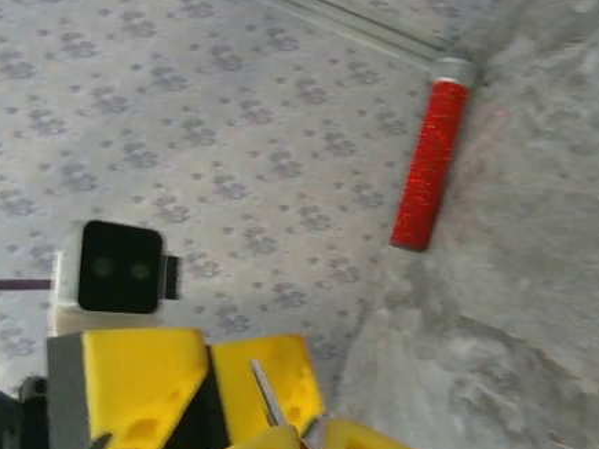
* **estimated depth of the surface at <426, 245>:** 57.6 cm
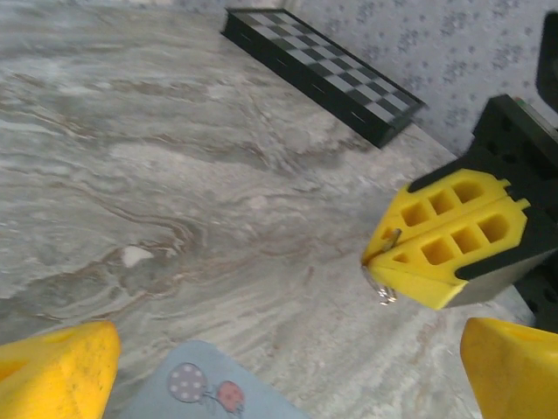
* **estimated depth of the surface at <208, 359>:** 15.8 cm
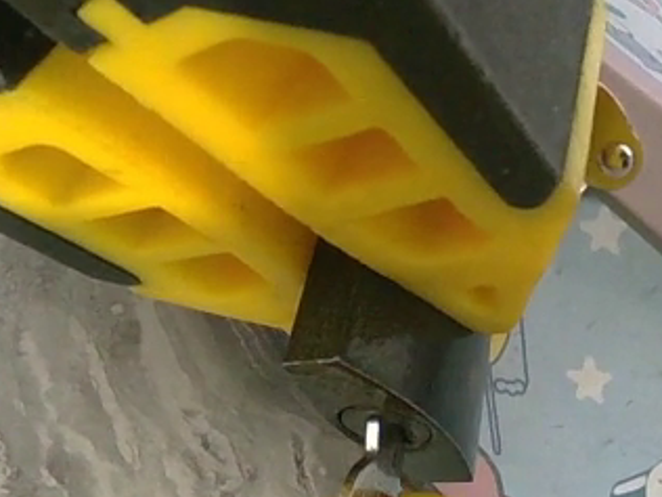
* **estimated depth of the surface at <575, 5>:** 7.7 cm
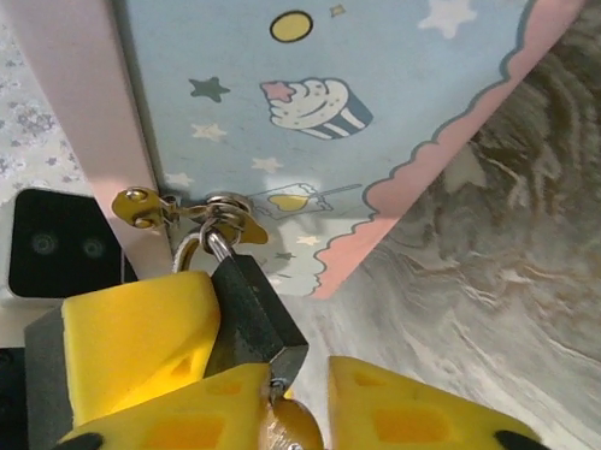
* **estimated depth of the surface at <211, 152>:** 9.8 cm
